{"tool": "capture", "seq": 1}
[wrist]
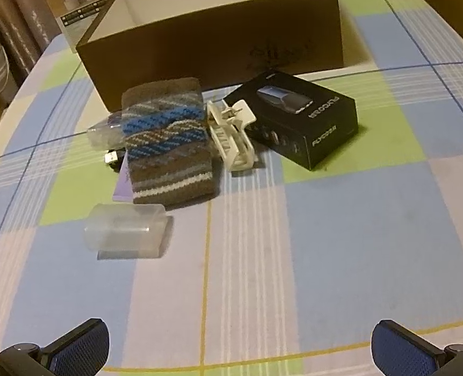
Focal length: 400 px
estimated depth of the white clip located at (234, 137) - 0.42 metres
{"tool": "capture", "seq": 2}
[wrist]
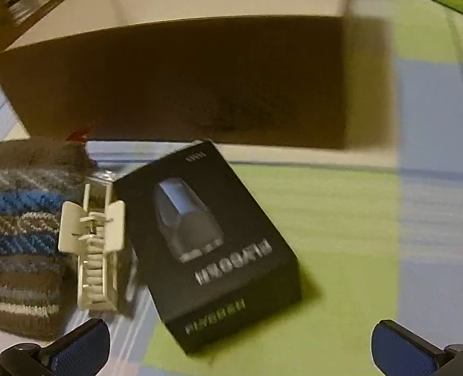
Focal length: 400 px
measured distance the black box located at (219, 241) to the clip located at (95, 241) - 0.08 metres
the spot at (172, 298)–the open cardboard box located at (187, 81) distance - 0.17 metres
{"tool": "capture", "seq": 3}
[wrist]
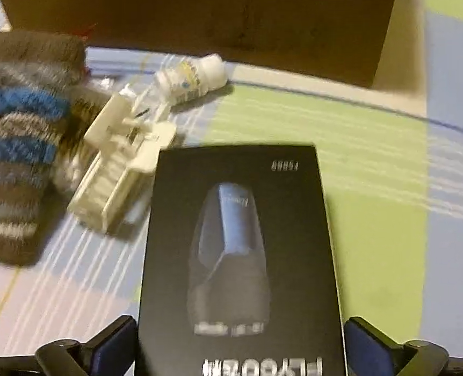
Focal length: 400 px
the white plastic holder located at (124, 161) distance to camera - 0.22 metres
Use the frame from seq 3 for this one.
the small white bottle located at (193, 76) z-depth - 0.27 metres
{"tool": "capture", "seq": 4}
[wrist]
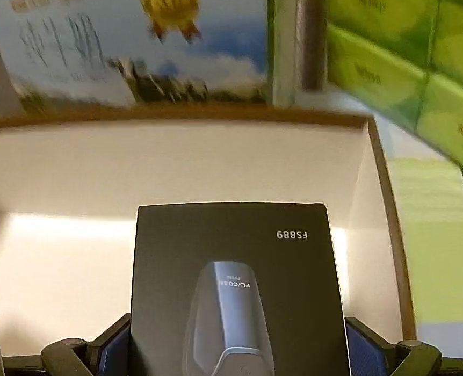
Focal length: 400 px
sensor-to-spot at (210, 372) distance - 0.11 metres
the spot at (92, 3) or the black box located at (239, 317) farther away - the spot at (92, 3)
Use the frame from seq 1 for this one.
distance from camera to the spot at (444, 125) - 0.40 metres
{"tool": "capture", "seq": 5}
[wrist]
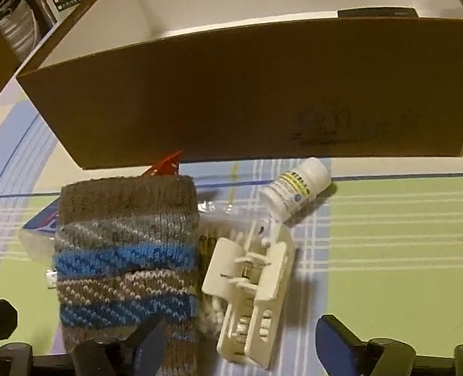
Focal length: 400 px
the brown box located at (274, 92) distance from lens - 0.27 metres
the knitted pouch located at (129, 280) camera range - 0.22 metres
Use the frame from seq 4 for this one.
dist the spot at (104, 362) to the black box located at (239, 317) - 0.04 metres
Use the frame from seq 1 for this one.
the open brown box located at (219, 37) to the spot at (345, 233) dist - 0.29 metres
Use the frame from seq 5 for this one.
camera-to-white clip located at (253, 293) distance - 0.21 metres
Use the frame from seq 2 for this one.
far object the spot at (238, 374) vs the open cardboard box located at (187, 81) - the open cardboard box located at (187, 81)
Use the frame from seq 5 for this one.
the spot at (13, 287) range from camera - 0.31 metres
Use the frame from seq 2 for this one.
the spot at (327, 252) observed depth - 0.26 metres
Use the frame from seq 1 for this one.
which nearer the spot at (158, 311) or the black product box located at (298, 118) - the spot at (158, 311)
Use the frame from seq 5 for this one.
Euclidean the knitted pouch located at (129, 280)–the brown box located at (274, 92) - 0.15 metres
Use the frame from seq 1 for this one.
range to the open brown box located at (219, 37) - 0.48 metres
